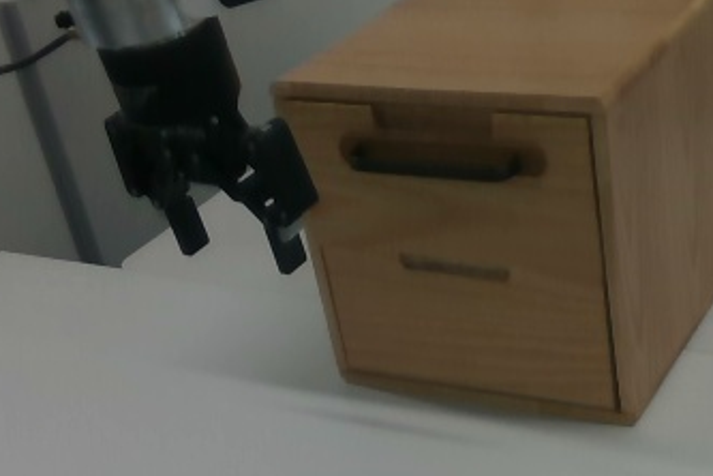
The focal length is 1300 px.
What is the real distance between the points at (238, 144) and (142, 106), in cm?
6.1
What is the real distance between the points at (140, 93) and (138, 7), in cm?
5.6
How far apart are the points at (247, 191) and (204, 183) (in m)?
0.039
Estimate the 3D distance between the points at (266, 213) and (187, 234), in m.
0.101
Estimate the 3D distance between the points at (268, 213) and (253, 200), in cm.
1.2
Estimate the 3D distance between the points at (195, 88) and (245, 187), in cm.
6.9
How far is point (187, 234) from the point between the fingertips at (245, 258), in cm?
4.6
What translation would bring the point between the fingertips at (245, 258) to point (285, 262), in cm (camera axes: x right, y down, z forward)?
3.4, 0.7, -3.6
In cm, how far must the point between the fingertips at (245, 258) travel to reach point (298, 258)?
5.7
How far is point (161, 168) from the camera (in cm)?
84.1
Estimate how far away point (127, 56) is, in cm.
77.3
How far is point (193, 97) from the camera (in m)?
0.778
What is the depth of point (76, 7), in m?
0.744
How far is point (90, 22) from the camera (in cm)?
74.4
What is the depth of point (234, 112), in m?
0.801
